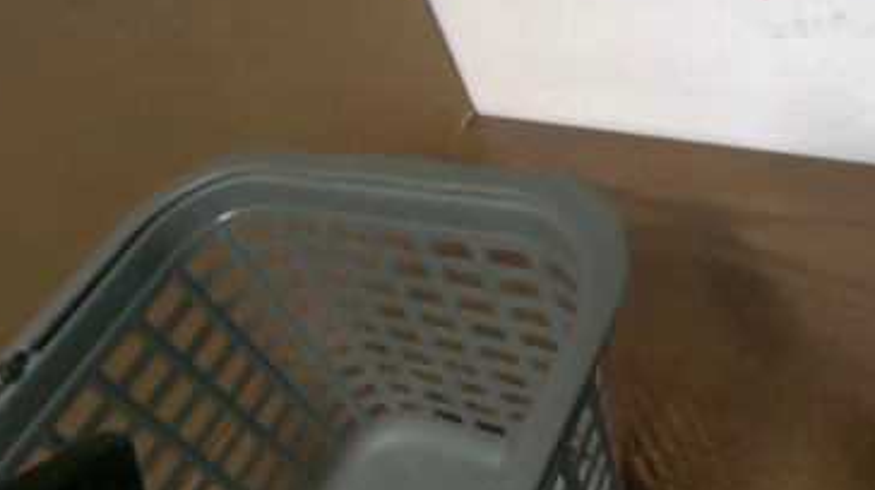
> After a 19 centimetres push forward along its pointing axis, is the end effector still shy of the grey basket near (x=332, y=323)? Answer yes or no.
yes
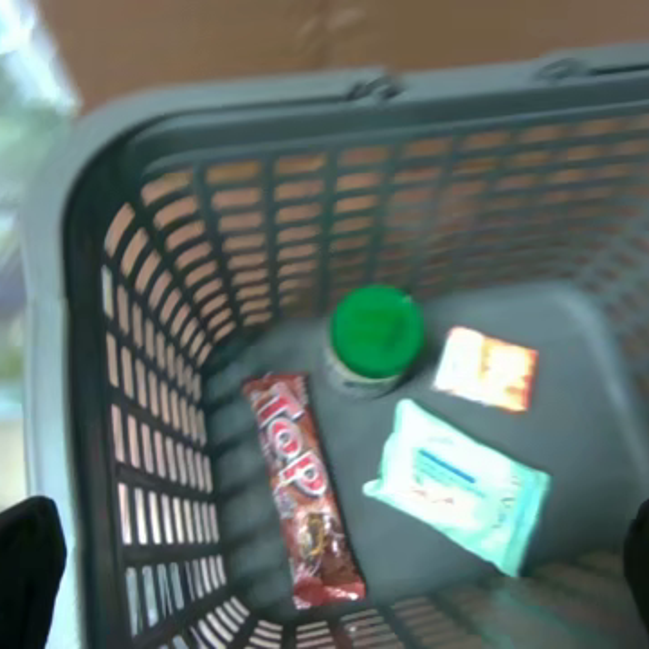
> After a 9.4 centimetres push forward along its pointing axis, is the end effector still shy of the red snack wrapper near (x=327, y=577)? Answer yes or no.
yes
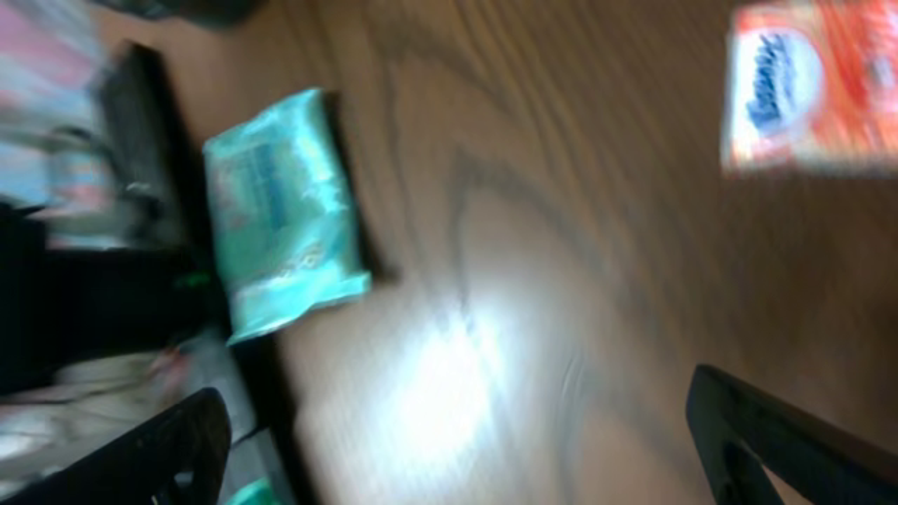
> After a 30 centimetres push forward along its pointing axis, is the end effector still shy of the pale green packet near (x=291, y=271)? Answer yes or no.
no
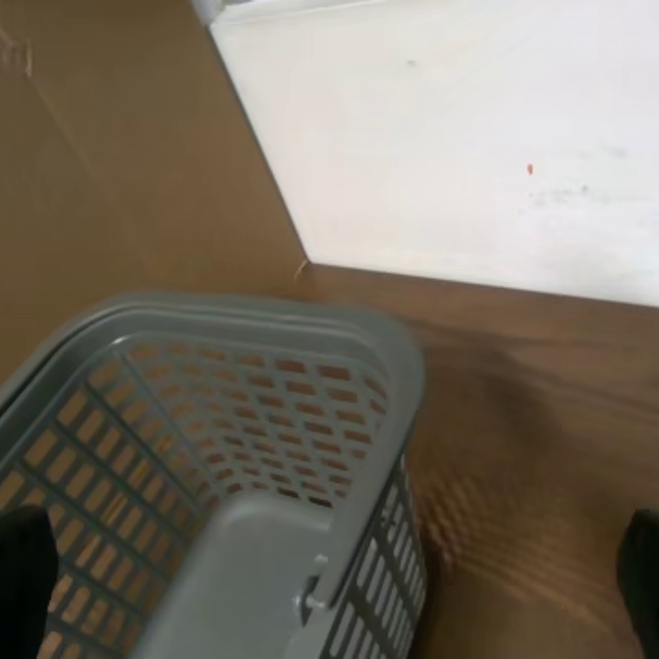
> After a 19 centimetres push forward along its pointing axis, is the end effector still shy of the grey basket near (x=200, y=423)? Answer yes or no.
yes
